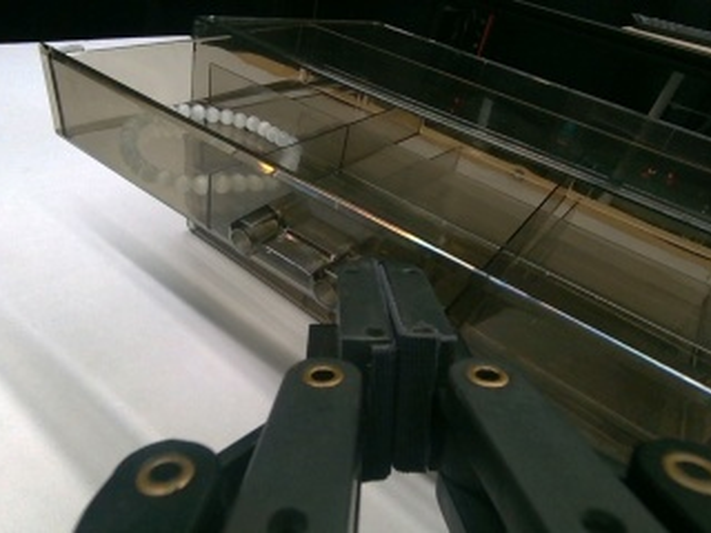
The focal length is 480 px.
* **pixel (x=474, y=112) distance to camera:** 10.2 in
* **estimated depth of pixel (x=141, y=121):** 6.2 in
* **depth at pixel (x=623, y=112):** 9.1 in
* **Euclidean distance pixel (x=623, y=112) to pixel (x=683, y=194):** 1.8 in
